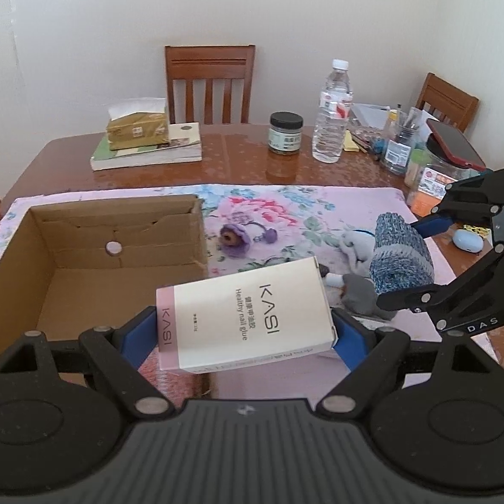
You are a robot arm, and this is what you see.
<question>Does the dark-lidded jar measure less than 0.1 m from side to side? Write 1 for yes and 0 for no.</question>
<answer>1</answer>
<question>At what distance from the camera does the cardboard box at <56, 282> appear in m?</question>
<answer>approx. 0.368 m</answer>
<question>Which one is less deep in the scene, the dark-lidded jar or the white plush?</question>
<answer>the white plush</answer>
